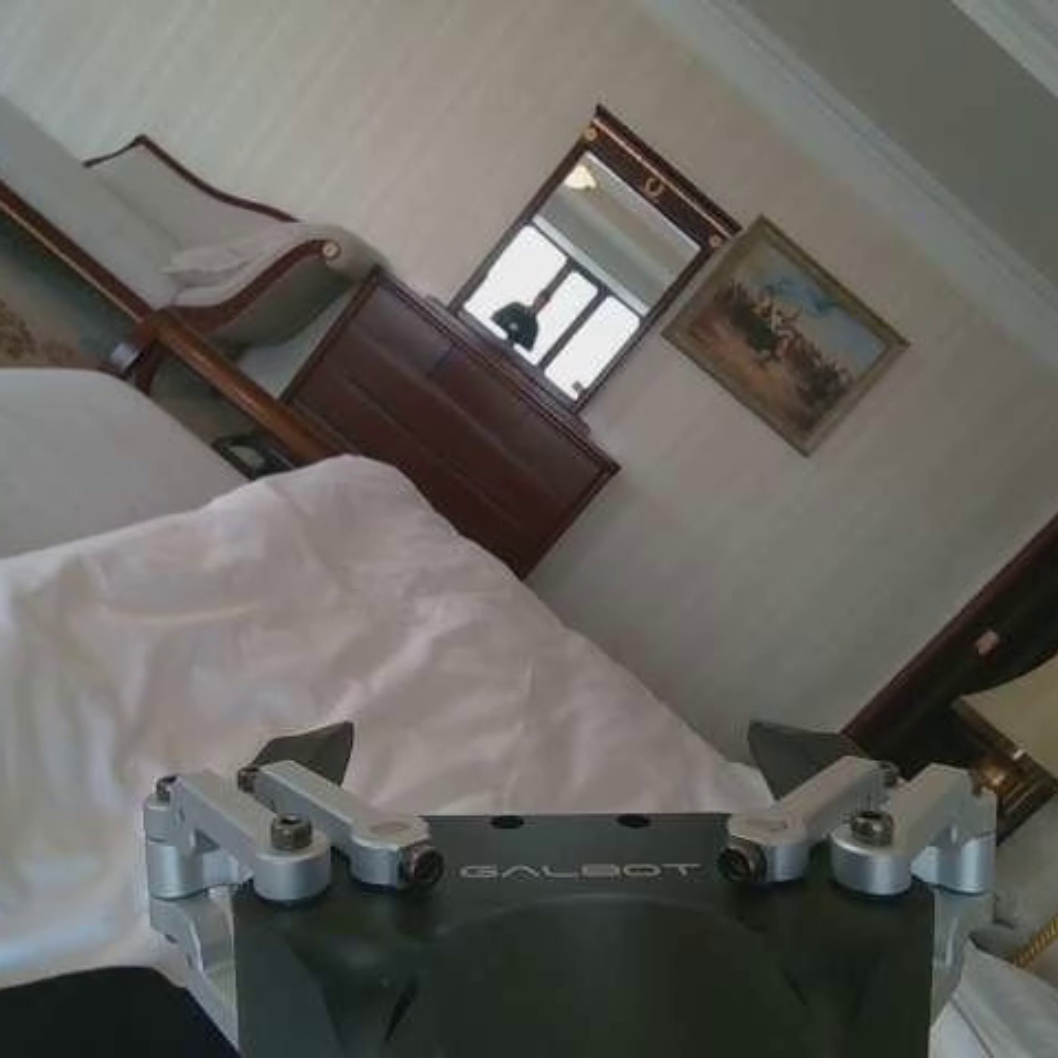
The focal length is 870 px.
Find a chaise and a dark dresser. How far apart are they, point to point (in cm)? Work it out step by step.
Chaise: pixel (201, 263), depth ~ 305.5 cm
Dark dresser: pixel (402, 384), depth ~ 323.0 cm
Gap across the image ~ 79.7 cm
Depth gap = 323.0 - 305.5 = 17.5 cm
Total distance = sqrt(gap across the image**2 + depth gap**2) = sqrt(79.7**2 + 17.5**2) = 81.6 cm
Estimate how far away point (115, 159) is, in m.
3.484
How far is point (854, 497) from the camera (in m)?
3.692
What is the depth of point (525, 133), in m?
3.486
